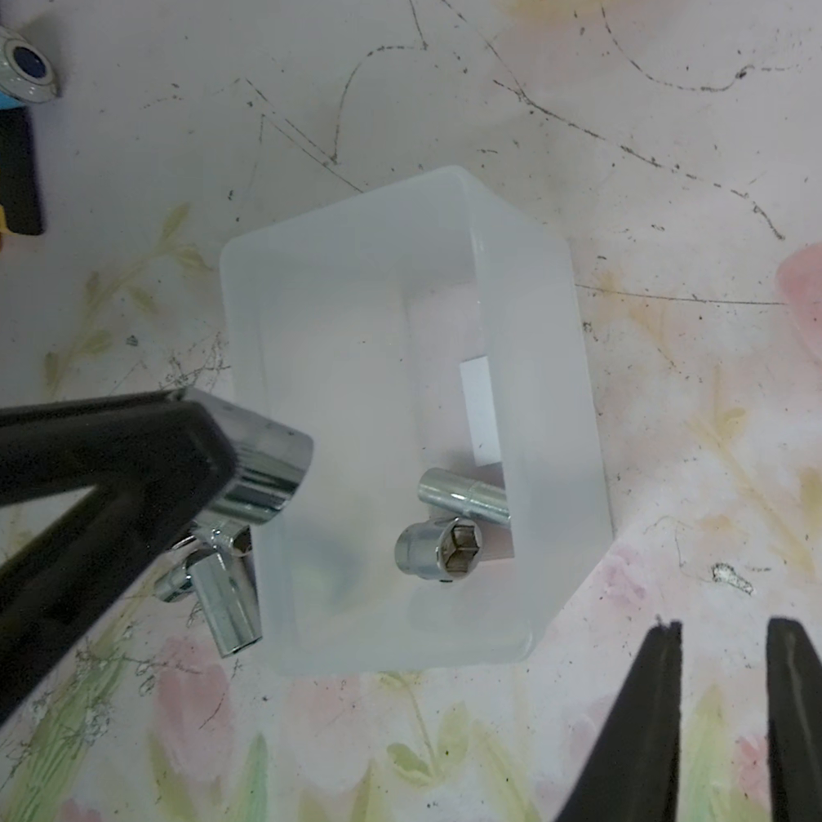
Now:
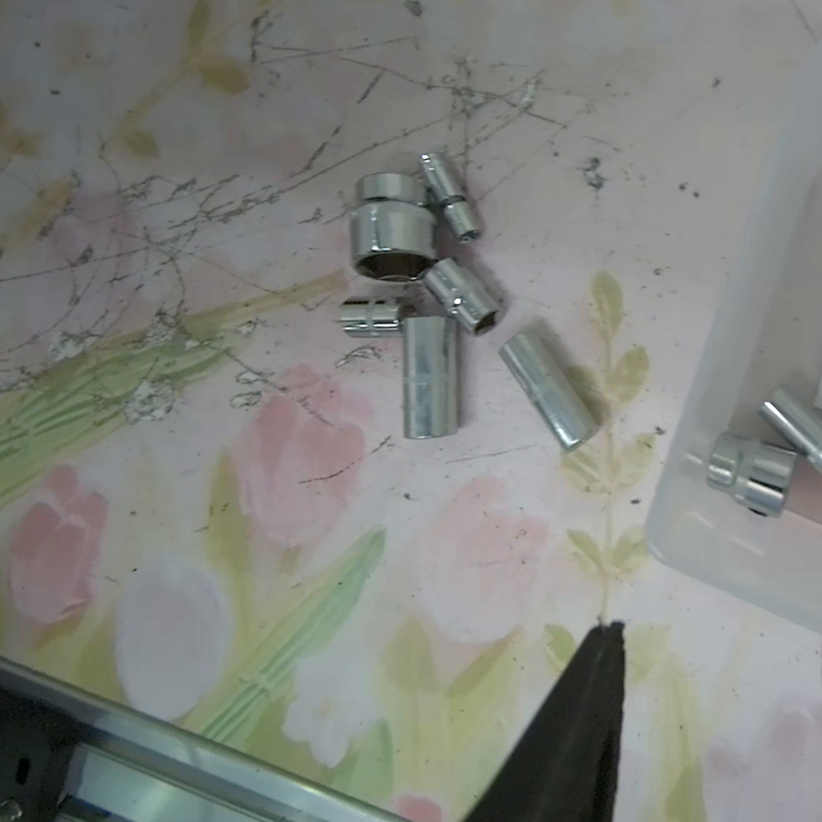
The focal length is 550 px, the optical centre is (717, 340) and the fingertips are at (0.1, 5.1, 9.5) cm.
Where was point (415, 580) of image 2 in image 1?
[294, 761]
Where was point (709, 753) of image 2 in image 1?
[535, 790]
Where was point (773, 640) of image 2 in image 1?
[537, 670]
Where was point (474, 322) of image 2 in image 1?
[231, 544]
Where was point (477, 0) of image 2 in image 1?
[163, 310]
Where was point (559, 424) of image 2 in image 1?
[307, 589]
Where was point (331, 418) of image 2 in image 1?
[198, 668]
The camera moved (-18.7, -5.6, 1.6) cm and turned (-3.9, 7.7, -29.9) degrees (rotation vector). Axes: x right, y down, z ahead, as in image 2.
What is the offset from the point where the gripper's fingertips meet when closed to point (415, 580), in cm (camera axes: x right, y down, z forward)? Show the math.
Same point in image 1: (294, 761)
Lens distortion: small
With the camera's turn undone = (294, 761) rotated by (3.9, -7.7, 29.9) degrees = (12, 453)
Disparity in x = 12 - 415 = -403 px
Pixels from centre = 12 - 717 = -705 px
Depth = (focal length * move right - pixels from centre * move ahead) / disparity = (550 * (-18.7) - (-705) * 1.6) / (-403) = (-10285 - (-1128)) / (-403) = -9157 / (-403) = 22.7 cm
Right of the camera ≈ -12.5 cm
Down from the camera ≈ 9.3 cm
From the fingertips = (right, down, depth) - fingertips = (-12.5, 9.3, 22.7) - (0.1, 5.1, 9.5) = (-12.6, 4.2, 13.2) cm
If I closed now, would that point be between the fingertips? no
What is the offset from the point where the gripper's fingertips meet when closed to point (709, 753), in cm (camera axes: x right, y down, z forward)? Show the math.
Same point in image 1: (535, 790)
Lens distortion: small
With the camera's turn undone = (535, 790) rotated by (3.9, -7.7, 29.9) degrees = (259, 594)
Disparity in x = 259 - 709 = -450 px
Pixels from centre = 259 - 717 = -458 px
Depth = (focal length * move right - pixels from centre * move ahead) / disparity = (550 * (-18.7) - (-458) * 1.6) / (-450) = (-10285 - (-732.8)) / (-450) = -9552.2 / (-450) = 21.2 cm
Right of the camera ≈ -0.3 cm
Down from the camera ≈ 14.9 cm
From the fingertips = (right, down, depth) - fingertips = (-0.3, 14.9, 21.2) - (0.1, 5.1, 9.5) = (-0.4, 9.8, 11.7) cm
If I closed now, would that point be between the fingertips? no
